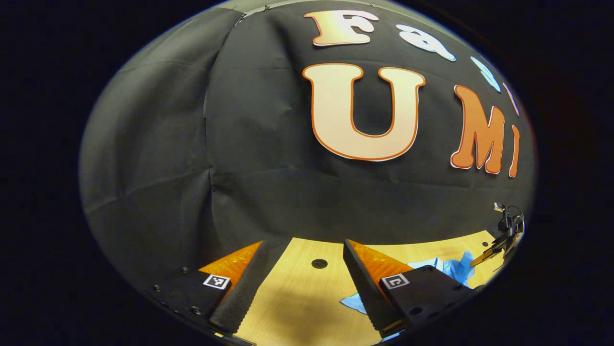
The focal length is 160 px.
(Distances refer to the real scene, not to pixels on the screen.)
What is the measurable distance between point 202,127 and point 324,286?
631 millimetres

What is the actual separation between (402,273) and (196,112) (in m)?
0.534

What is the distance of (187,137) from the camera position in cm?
31.2

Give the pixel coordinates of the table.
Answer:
(297, 307)

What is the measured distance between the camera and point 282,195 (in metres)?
0.490

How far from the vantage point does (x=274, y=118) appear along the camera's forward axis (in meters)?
0.405

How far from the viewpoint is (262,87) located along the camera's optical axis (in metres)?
0.365

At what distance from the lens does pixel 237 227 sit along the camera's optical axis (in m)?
0.465

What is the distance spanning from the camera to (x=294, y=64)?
34.5 centimetres

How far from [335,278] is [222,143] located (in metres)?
0.564

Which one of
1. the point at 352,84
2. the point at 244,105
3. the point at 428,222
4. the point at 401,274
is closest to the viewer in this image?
the point at 401,274

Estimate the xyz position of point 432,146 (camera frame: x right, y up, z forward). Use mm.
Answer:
(344, 94, 309)

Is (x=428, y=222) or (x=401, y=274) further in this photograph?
(x=428, y=222)

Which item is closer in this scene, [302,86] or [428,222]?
[302,86]

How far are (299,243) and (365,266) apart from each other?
1.725 feet

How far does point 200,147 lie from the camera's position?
0.354 metres

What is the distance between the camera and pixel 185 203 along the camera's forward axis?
319 mm

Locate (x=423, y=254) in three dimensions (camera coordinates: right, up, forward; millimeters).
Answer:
(425, -325, 368)
